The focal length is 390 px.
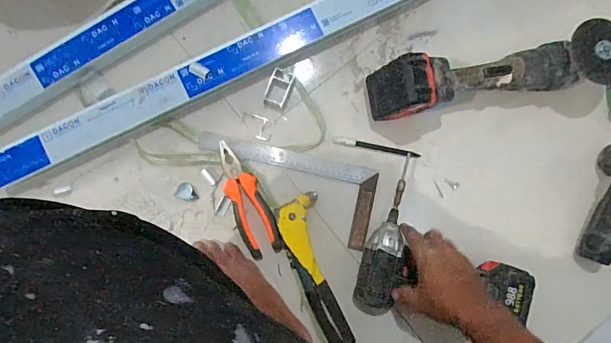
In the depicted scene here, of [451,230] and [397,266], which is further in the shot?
[451,230]

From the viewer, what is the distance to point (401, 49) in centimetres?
67.1

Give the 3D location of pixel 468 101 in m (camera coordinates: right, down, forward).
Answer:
(0.275, -0.118, 0.666)

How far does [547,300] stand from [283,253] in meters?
0.435

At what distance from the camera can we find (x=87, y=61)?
0.630 metres

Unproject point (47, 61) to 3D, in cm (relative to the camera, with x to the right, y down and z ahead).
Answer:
(-40.7, -17.3, 62.1)

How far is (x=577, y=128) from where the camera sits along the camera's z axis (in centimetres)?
67.0

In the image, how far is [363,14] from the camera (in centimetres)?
64.7

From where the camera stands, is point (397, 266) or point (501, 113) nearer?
point (397, 266)

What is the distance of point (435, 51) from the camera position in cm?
66.9

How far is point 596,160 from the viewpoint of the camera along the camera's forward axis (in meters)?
0.666

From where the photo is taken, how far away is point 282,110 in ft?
2.184

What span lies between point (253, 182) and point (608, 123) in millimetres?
607

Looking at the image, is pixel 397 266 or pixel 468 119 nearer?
pixel 397 266

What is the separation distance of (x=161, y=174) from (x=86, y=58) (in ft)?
0.717

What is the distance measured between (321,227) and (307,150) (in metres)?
0.130

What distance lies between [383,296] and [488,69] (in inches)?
14.94

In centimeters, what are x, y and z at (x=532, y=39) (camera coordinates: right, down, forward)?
(38.2, -22.3, 66.5)

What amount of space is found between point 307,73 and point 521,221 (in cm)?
43.9

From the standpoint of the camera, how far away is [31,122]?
2.164ft

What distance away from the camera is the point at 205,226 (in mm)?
661
